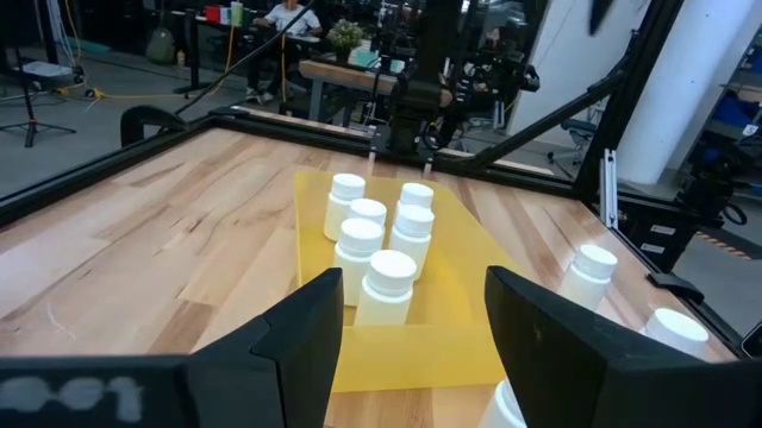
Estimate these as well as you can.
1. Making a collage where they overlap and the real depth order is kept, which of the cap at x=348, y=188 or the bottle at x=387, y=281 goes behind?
The cap.
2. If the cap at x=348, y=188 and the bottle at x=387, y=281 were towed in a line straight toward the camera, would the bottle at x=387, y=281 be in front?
Yes.
